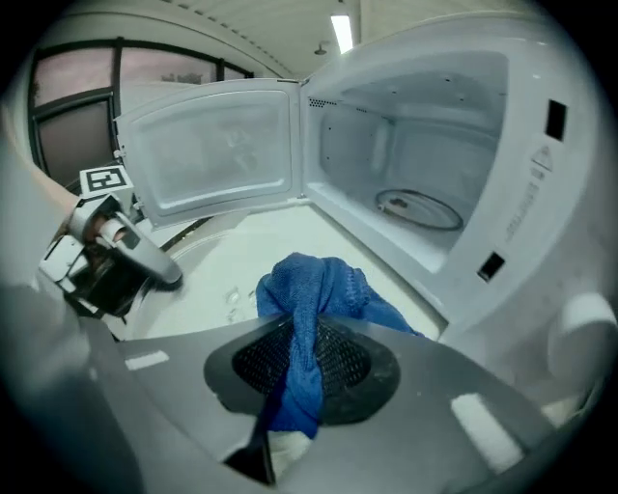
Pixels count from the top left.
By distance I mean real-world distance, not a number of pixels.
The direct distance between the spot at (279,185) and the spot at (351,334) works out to 0.284m.
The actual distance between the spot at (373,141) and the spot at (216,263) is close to 0.433m.
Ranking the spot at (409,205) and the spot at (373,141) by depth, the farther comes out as the spot at (373,141).
